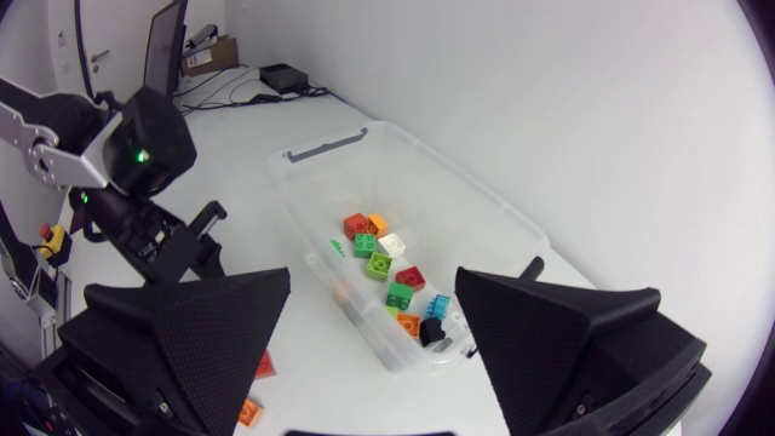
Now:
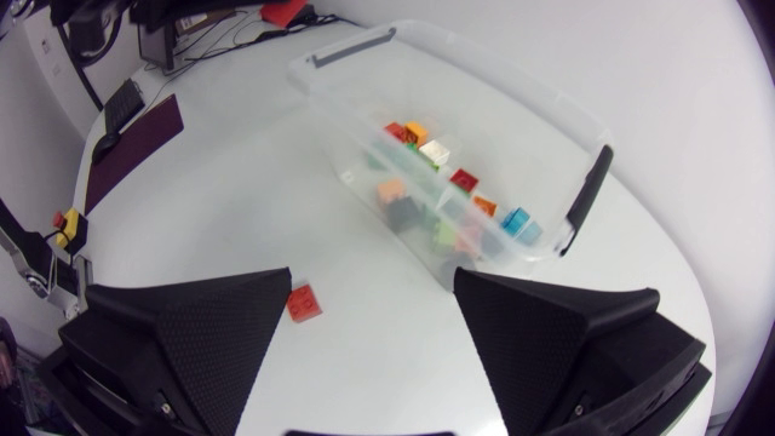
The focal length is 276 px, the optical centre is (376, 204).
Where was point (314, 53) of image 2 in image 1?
[289, 150]
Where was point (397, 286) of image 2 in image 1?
[344, 361]
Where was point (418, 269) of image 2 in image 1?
[364, 349]
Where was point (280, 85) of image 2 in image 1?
[264, 155]
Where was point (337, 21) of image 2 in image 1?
[327, 95]
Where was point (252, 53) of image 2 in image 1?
[244, 115]
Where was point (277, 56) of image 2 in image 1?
[267, 123]
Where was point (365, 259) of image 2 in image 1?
[317, 335]
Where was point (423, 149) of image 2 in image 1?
[381, 241]
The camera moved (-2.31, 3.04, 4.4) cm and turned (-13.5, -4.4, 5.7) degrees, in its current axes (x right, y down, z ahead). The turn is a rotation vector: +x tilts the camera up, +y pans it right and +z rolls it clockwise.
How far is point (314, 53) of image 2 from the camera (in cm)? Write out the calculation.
Same point in image 1: (289, 150)
Lens distortion: too large to triangulate
Depth by eye ≈ 25.4 cm
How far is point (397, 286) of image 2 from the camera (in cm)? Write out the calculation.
Same point in image 1: (344, 361)
Lens distortion: too large to triangulate
Depth by eye ≈ 29.7 cm
